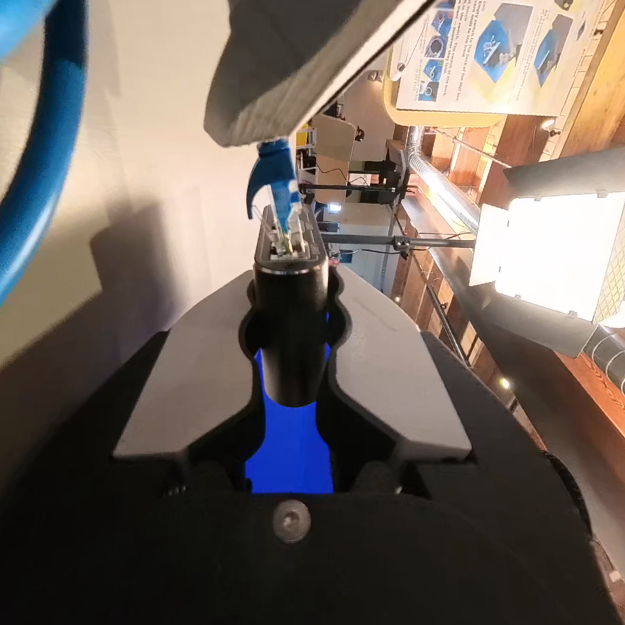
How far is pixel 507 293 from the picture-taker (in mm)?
737

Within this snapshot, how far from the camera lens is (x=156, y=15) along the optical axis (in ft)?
0.32

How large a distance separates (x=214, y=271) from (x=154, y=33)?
0.10 meters

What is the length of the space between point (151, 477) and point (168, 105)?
11.6 centimetres

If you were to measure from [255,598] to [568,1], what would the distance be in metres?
0.81

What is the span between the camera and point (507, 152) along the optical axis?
412.3 cm

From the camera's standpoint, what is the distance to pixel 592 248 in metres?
0.56

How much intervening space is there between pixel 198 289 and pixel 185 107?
77 millimetres

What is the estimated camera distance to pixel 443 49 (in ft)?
1.57

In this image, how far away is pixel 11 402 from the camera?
0.06m

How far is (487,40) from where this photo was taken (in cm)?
48.4

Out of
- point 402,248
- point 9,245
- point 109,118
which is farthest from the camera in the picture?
point 402,248

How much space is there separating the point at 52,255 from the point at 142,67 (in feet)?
0.22

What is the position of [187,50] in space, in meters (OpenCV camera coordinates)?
(-0.049, -0.103, 0.120)

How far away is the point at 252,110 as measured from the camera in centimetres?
5.9

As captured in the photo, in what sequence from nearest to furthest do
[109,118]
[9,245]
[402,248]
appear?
1. [9,245]
2. [109,118]
3. [402,248]

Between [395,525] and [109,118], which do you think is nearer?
[395,525]

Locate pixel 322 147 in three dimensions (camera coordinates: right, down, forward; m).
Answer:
(0.050, -0.964, 1.840)

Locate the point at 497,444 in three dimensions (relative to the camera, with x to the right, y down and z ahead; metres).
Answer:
(0.036, 0.026, 0.068)

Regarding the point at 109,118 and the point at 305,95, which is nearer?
the point at 305,95

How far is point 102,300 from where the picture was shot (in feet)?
0.27

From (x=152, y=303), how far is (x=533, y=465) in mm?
111
